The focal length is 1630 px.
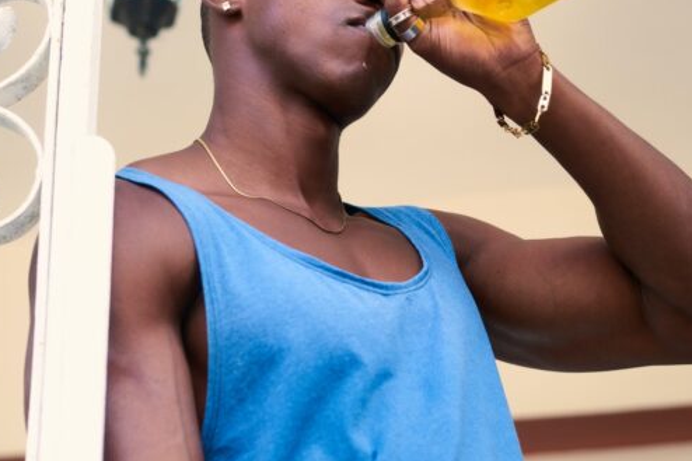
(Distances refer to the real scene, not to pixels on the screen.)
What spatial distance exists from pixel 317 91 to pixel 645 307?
32 centimetres

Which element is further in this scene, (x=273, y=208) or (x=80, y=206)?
(x=273, y=208)

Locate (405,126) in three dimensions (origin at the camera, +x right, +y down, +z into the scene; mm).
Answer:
(121, -211, 3322)

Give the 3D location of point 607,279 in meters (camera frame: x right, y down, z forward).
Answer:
(0.21, 0.04, 1.34)

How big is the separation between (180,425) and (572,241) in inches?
19.7

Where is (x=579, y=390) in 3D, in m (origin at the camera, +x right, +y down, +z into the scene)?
(0.46, 0.32, 3.24)

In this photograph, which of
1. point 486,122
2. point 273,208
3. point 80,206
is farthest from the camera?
point 486,122

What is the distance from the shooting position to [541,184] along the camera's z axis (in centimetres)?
351

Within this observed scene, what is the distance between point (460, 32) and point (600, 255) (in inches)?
10.8

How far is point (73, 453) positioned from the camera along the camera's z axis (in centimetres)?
90

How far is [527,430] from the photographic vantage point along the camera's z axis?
3.25 m

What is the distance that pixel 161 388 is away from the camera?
99 cm

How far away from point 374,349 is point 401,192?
8.10 ft

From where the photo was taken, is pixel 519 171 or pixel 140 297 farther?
pixel 519 171

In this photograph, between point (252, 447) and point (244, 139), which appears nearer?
point (252, 447)

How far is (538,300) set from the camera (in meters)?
1.35

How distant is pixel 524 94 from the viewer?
119 centimetres

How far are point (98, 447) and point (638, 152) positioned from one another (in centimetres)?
53

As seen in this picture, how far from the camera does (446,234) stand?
134 centimetres

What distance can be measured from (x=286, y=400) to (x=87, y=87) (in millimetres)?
232

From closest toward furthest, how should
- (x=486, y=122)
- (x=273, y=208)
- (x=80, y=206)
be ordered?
(x=80, y=206) < (x=273, y=208) < (x=486, y=122)

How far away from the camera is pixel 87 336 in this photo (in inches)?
36.5

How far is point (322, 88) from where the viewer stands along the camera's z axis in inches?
49.7
